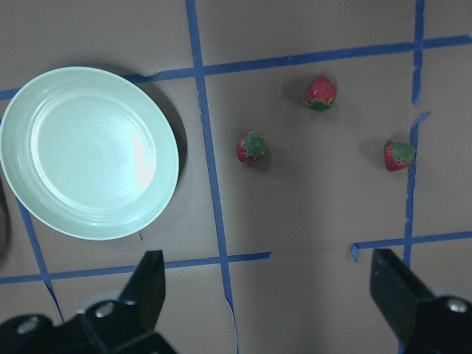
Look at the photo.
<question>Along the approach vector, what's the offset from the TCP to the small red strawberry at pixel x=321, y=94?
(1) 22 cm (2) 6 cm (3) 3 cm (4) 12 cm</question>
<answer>1</answer>
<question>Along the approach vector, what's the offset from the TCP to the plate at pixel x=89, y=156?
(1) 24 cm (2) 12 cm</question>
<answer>1</answer>
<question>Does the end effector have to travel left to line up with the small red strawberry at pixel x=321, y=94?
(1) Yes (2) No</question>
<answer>2</answer>
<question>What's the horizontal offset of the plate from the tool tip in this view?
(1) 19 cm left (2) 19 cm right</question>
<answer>1</answer>
